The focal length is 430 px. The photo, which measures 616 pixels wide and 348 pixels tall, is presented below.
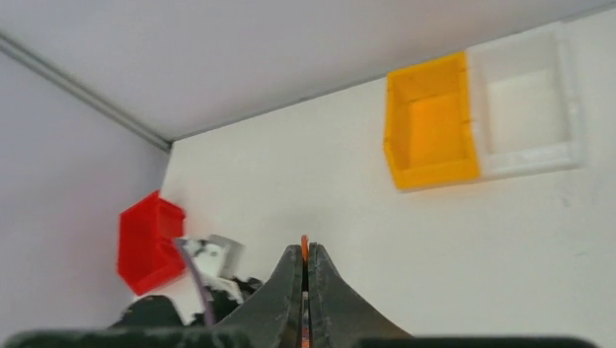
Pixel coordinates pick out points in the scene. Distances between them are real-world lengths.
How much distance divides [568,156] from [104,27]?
774 mm

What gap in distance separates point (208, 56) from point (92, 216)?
44.3 centimetres

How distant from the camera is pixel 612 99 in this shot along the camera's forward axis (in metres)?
0.554

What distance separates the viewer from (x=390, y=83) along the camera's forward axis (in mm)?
660

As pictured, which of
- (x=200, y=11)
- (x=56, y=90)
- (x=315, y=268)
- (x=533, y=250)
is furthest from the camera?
(x=56, y=90)

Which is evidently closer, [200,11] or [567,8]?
[567,8]

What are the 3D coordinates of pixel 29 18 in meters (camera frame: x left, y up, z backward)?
(0.502, 0.279, -0.772)

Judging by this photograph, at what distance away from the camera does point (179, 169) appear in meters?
0.994

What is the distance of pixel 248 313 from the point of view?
8.6 centimetres

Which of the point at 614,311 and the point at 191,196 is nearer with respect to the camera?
the point at 614,311

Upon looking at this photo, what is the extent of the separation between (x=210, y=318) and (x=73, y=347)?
458 millimetres

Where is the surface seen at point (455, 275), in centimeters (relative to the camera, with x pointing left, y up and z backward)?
(-19.4, -13.4, -55.6)

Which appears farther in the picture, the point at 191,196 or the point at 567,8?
the point at 191,196

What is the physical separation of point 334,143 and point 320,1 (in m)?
0.236

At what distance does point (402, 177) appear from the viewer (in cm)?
61.9

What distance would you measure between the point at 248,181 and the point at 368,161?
26.1 cm

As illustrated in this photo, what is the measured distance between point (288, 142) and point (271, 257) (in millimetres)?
235

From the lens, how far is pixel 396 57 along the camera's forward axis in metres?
0.769

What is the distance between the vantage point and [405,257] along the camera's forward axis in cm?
60.4

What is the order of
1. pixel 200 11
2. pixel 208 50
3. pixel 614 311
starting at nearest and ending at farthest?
pixel 614 311 → pixel 200 11 → pixel 208 50

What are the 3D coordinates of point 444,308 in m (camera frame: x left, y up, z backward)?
(-0.176, -0.174, -0.543)

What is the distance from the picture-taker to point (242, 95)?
0.900 metres

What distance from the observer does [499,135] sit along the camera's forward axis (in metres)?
0.616
